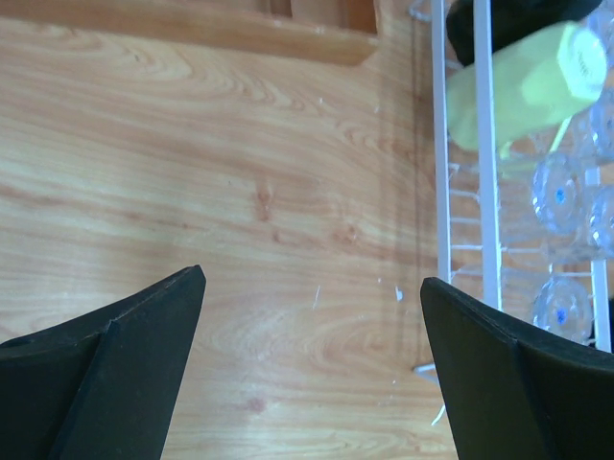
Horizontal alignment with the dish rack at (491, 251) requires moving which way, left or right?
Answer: The dish rack at (491, 251)? right.
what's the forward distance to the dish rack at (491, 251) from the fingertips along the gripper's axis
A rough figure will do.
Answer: Close to 4 inches.
